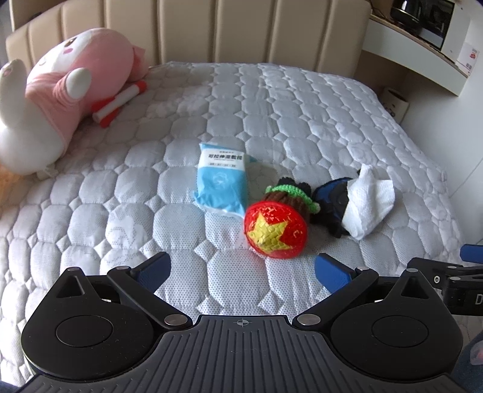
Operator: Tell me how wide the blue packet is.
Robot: 6.4 cm
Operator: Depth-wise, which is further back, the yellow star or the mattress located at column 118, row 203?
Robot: the mattress
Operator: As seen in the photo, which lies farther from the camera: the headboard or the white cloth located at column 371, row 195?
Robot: the headboard
